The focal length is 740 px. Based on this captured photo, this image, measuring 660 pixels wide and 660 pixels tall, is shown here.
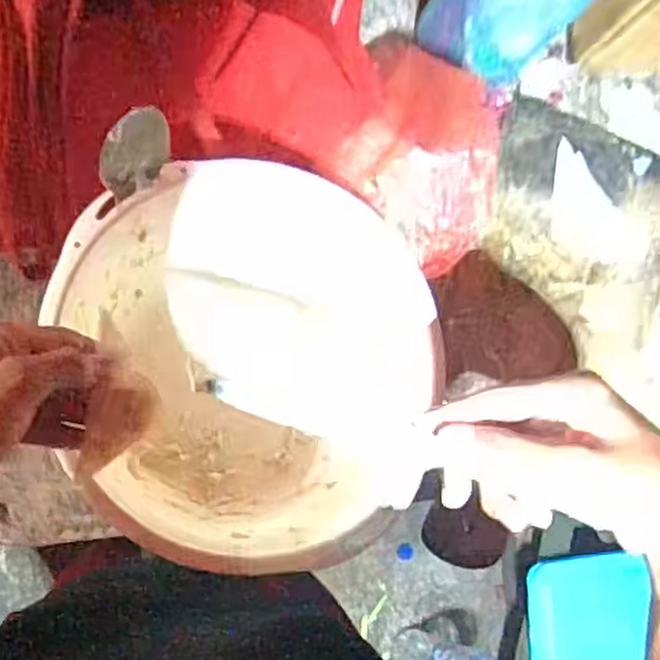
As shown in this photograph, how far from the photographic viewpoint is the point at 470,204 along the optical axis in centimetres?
54.5

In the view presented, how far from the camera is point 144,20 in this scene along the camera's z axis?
480 mm

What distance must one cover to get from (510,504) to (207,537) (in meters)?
0.182

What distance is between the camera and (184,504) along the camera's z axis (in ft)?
1.632

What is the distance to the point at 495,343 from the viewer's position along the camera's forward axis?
24.00 inches

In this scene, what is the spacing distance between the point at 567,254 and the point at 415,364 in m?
0.193

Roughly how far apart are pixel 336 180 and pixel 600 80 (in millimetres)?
253

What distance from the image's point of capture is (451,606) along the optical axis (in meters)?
1.474

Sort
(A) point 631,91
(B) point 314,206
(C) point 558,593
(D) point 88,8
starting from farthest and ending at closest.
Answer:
1. (C) point 558,593
2. (A) point 631,91
3. (B) point 314,206
4. (D) point 88,8

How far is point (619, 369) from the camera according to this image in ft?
2.067

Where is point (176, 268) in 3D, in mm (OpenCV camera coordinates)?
(-113, -39, 543)

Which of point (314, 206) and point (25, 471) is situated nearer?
point (25, 471)

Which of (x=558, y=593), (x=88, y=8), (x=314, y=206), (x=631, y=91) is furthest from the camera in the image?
(x=558, y=593)

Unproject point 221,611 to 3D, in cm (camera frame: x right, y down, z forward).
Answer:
(-6.9, 17.8, 43.8)

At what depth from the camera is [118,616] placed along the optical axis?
41.5 centimetres

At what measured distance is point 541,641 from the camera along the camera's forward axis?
1310 millimetres

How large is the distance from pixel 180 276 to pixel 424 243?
0.168m

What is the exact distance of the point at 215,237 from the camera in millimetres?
545

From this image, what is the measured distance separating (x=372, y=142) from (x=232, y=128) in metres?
0.104

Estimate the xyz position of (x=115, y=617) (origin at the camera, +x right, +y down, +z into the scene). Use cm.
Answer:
(-13.2, 17.5, 41.4)

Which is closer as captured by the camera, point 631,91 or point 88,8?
point 88,8

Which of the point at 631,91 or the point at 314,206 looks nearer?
the point at 314,206

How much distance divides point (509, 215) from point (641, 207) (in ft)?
0.351
